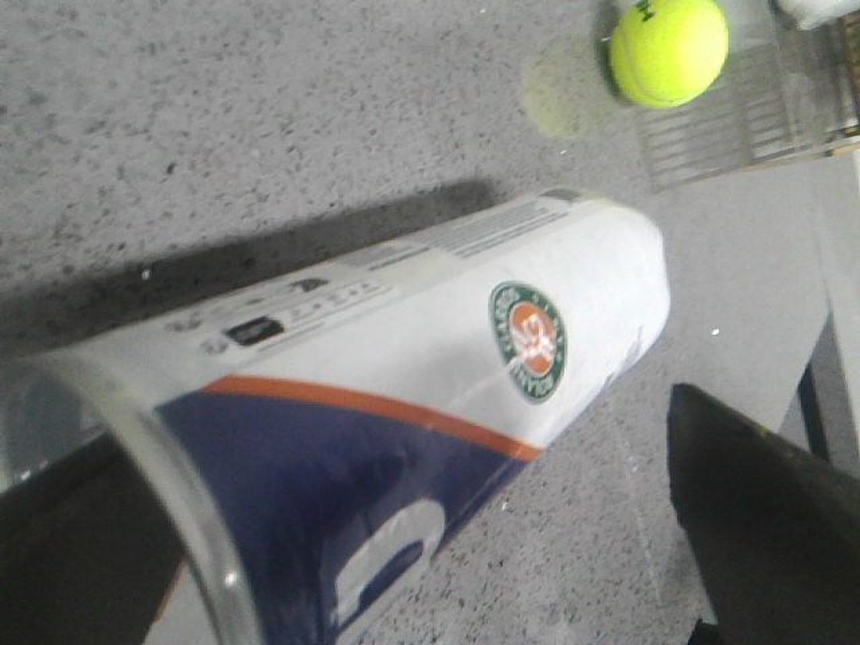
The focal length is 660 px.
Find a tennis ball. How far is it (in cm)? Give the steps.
Position in the image: (669, 43)
Opposite edges: (610, 53), (726, 53)
Apparent size = 726 - 610 = 116 px
Real size ≈ 6.4 cm
Depth = focal length · real size / apparent size = 660 · 6.4 / 116 = 36.4 cm
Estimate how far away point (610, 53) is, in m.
0.393
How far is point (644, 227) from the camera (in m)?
0.233
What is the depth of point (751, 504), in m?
0.081
